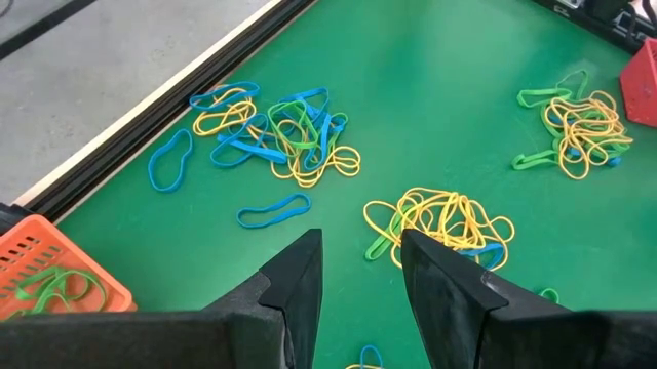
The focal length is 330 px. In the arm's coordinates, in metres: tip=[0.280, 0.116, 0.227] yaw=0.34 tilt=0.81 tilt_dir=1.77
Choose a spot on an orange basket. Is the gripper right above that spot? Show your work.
Orange basket: at (37, 247)
Going straight down, the gripper lands at: (308, 312)
Offset right in the image ≈ -0.232 m
Offset up in the image ≈ 0.046 m
Image right, in the arm's axes = (cos(yaw), sin(yaw)) = (cos(0.34), sin(0.34)) = (0.943, 0.333)
Image up, in the arm's axes = (-sin(yaw), cos(yaw)) = (-0.333, 0.943)
Move = offset right · image right + offset up · image up = -0.232 · (0.943, 0.333) + 0.046 · (-0.333, 0.943) = (-0.234, -0.034) m
Goal = tip + move = (0.280, 0.116) + (-0.234, -0.034) = (0.046, 0.082) m
Length of the move = √((-0.234)² + (-0.034)²) = 0.236 m
Lined up (within 0.02 m)? 0.236 ≥ 0.02, so no
